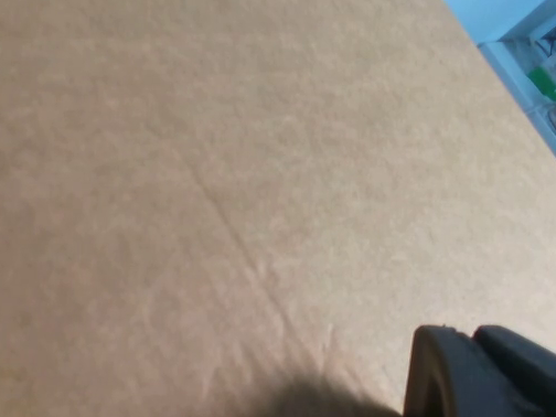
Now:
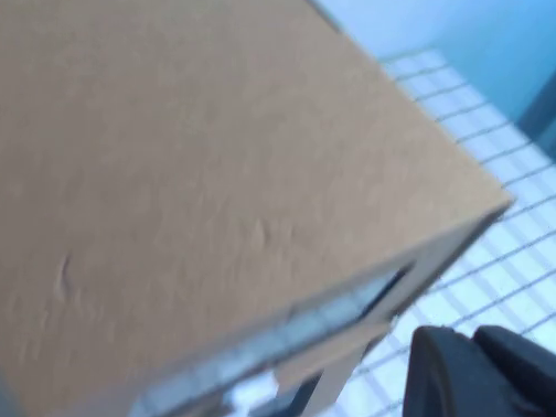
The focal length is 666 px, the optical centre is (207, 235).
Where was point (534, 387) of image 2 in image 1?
on the gripper
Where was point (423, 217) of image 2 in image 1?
out of view
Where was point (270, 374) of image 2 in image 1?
out of view
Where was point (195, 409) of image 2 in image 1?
out of view
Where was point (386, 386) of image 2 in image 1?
out of view
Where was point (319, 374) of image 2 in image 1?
out of view
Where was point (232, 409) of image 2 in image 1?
out of view
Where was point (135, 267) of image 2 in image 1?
out of view
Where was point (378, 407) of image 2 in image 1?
out of view
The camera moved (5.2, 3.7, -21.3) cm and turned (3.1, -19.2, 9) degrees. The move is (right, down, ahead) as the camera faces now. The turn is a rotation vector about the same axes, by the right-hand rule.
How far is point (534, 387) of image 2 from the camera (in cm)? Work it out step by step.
In image 1: it moves with the camera, so can't triangulate
Depth by eye ≈ 9.3 cm
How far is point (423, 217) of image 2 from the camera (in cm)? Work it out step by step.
In image 1: out of view, so can't triangulate
Depth by eye ≈ 33.2 cm
